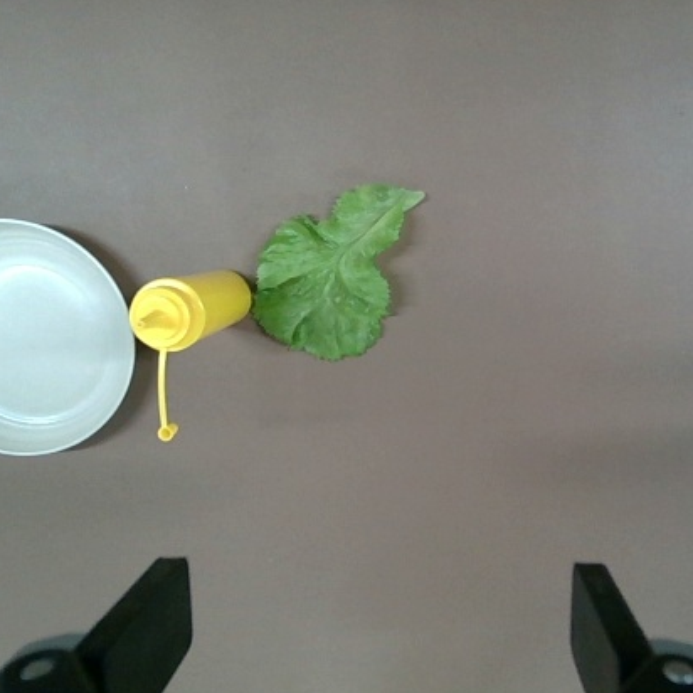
(1) To slide the yellow squeeze bottle at column 177, row 312 away from the green lettuce leaf, which way do I push it, left or right, from the camera's view? Answer in JSON.
Solution: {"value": "left"}
(2) Suppose the green lettuce leaf gets carried past the yellow squeeze bottle at column 177, row 312 to its far side. Would it go right or left across the image? Answer in JSON.
Solution: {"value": "left"}
